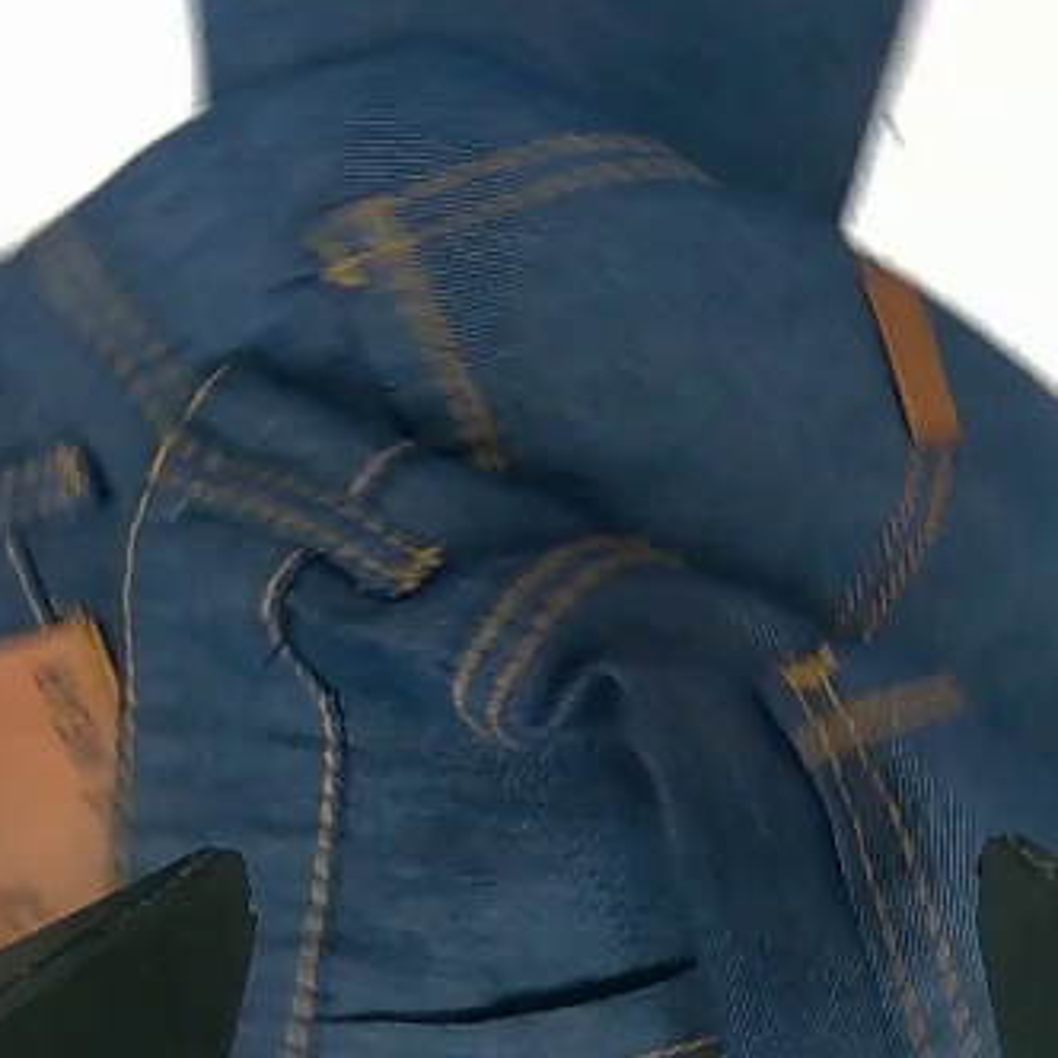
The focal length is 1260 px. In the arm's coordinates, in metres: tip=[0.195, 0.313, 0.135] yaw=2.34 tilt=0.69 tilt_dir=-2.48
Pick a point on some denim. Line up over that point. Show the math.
Denim: at (610, 686)
Where the gripper would land: (594, 773)
Error right in the image ≈ 0.001 m
Error up in the image ≈ 0.018 m
Image right, in the arm's axes = (cos(yaw), sin(yaw)) = (cos(2.34), sin(2.34)) = (-0.696, 0.718)
Image up, in the arm's axes = (-sin(yaw), cos(yaw)) = (-0.718, -0.696)
Move = error right × image right + error up × image up = 0.001 × (-0.696, 0.718) + 0.018 × (-0.718, -0.696) = (-0.014, -0.012) m
Goal = tip + move = (0.195, 0.313) + (-0.014, -0.012) = (0.181, 0.301) m
Length of the move = √((-0.014)² + (-0.012)²) = 0.018 m
Lined up to begin with (within 0.02 m)? 0.018 < 0.02, so yes
